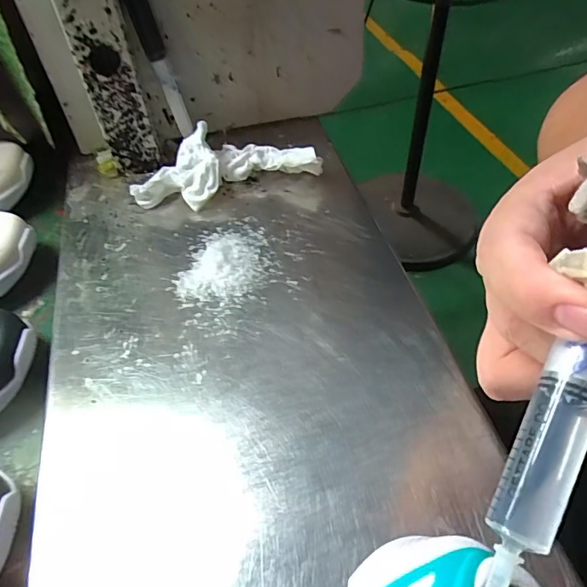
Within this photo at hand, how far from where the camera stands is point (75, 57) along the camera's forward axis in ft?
1.101

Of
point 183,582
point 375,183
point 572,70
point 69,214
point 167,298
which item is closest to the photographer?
point 183,582

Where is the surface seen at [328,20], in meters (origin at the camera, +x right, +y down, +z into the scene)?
(0.029, -0.226, 0.394)

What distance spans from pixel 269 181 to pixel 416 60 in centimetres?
160.1

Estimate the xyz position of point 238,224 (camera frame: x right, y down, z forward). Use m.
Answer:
(-0.042, -0.053, 0.364)

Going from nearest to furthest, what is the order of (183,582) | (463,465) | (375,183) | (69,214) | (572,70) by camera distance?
(183,582) → (463,465) → (69,214) → (375,183) → (572,70)

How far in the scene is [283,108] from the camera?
0.444m

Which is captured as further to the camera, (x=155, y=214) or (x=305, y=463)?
(x=155, y=214)

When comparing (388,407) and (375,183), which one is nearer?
(388,407)

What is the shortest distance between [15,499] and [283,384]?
14.9 centimetres

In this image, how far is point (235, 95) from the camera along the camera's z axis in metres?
0.423

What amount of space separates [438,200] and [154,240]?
1118mm

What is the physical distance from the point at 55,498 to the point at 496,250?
0.238 m

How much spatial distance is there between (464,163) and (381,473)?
135.4cm

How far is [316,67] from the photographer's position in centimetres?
42.3

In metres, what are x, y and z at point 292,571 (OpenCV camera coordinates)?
(-0.001, 0.125, 0.214)

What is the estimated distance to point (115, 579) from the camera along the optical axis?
21.4 centimetres

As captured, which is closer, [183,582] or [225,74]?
[183,582]

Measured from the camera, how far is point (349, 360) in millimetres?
284

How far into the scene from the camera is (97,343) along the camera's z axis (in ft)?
0.980

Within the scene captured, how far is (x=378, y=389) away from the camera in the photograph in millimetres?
271

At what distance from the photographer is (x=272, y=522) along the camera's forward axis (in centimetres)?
22.6

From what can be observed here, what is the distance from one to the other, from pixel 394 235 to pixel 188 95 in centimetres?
87.5
